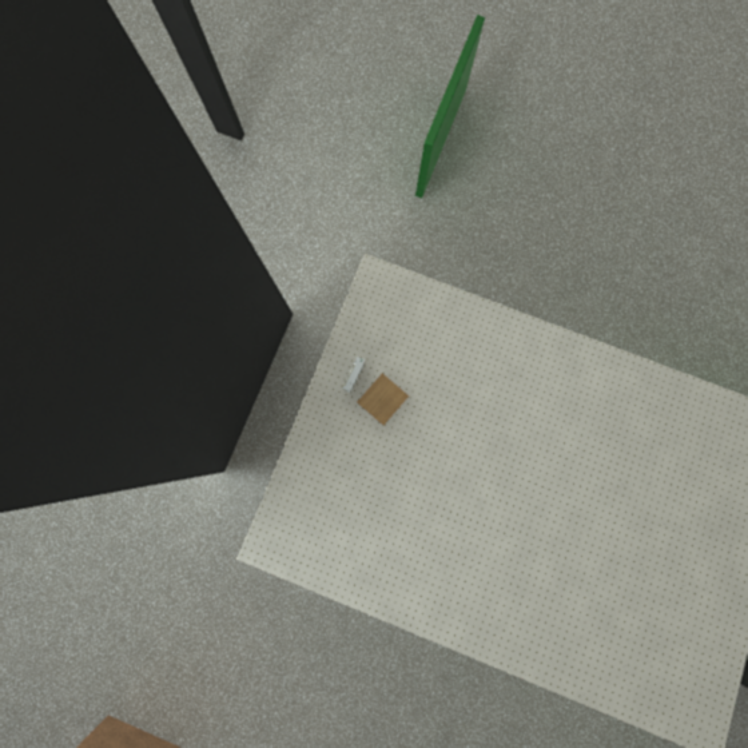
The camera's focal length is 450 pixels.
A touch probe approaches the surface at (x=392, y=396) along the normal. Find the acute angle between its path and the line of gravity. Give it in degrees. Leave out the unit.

1

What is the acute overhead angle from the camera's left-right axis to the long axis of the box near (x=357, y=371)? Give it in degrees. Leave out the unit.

64

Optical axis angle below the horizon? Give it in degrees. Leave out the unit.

81

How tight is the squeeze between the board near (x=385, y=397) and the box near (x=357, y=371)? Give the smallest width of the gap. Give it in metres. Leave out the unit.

0.023

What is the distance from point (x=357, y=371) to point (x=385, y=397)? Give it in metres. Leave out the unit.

0.080

